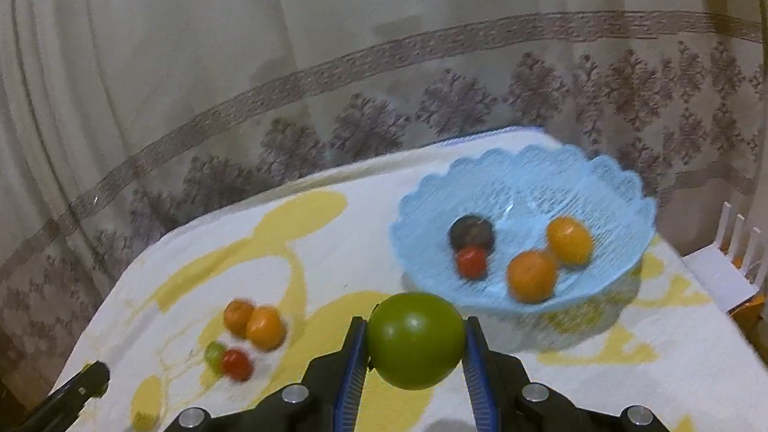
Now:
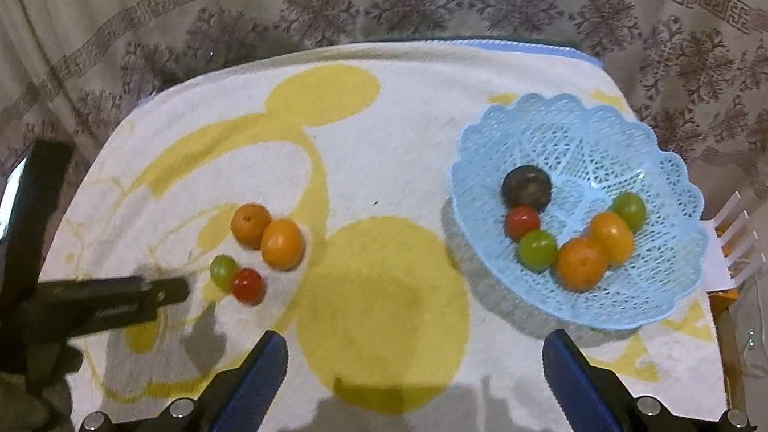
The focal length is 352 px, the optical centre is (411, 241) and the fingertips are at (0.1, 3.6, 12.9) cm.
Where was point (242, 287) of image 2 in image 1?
[229, 363]
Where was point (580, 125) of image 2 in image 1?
[513, 171]
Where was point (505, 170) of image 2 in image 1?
[448, 225]
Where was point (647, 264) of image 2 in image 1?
[605, 259]
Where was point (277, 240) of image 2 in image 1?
[259, 323]
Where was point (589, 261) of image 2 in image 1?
[534, 267]
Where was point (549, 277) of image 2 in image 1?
[507, 299]
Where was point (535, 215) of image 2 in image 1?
[485, 255]
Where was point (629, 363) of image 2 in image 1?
[615, 351]
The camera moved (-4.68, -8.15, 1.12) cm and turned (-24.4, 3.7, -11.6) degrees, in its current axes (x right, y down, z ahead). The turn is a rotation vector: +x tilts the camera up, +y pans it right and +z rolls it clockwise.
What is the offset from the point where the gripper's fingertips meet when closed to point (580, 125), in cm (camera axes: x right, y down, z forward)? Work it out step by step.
Same point in image 1: (513, 171)
Lens distortion: too large to triangulate
Depth: about 29.1 cm
Right of the camera: about 16.0 cm
Down from the camera: about -11.0 cm
From the fingertips = (right, down, depth) - fingertips = (16.0, -11.0, 29.1) - (0.1, 3.6, 12.9) = (15.9, -14.6, 16.2) cm
Between the fingers? no
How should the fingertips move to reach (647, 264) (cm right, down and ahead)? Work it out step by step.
Same point in image 1: (605, 259)
Lens distortion: noticeable, but triangulation still works here
Without the rotation = (605, 259) rotated by (24.4, -3.7, 11.6) degrees = (592, 144)
Disparity in y = 144 - 264 = -120 px
Pixels from centre = 144 - 241 = -97 px
Depth = (focal length * move down - pixels from centre * move ahead) / disparity = (352 * (-8.15) - (-97) * 1.12) / (-120) = (-2868.8 - (-108.64)) / (-120) = -2760.16 / (-120) = 23.0 cm
Right of the camera: about 18.6 cm
Down from the camera: about 1.8 cm
From the fingertips = (right, down, depth) - fingertips = (18.6, 1.8, 23.0) - (0.1, 3.6, 12.9) = (18.5, -1.8, 10.1) cm
Between the fingers? no
